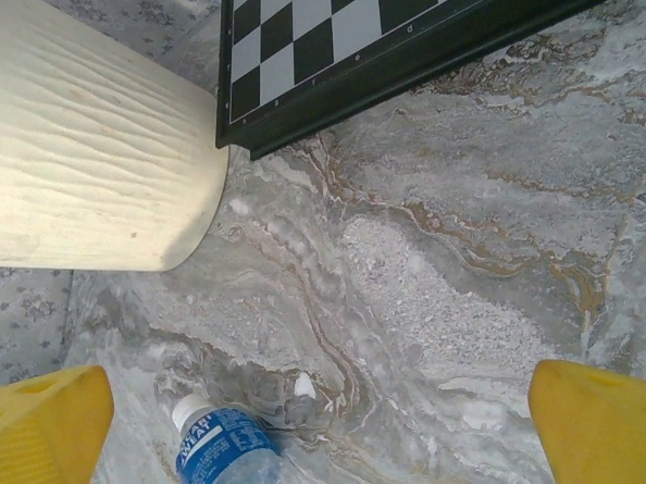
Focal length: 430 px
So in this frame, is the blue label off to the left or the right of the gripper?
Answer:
Left.
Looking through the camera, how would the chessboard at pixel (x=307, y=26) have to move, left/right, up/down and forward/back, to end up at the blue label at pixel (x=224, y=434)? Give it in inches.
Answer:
Left 2.3 inches, down 11.8 inches and back 1.0 inches.
